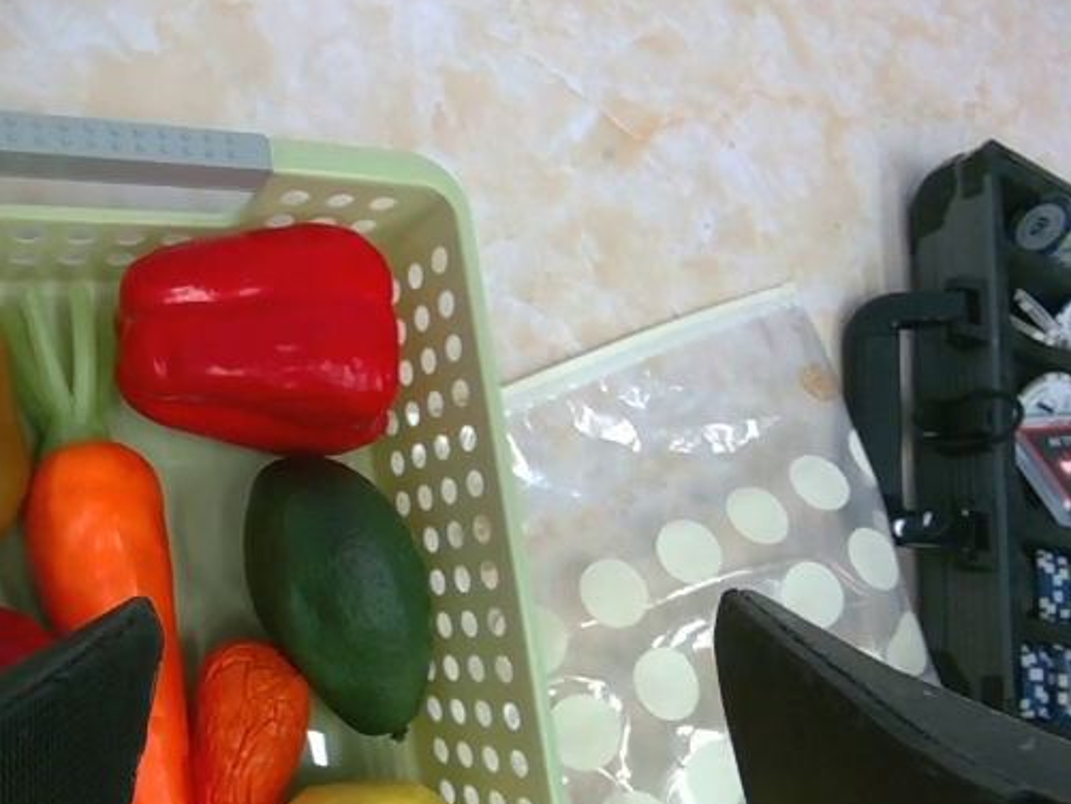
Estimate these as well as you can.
> teleop here, will the red pepper fit between the pads at 20 cm open? (Y/N)
Y
> The red pepper — depth?
Approximately 27 cm
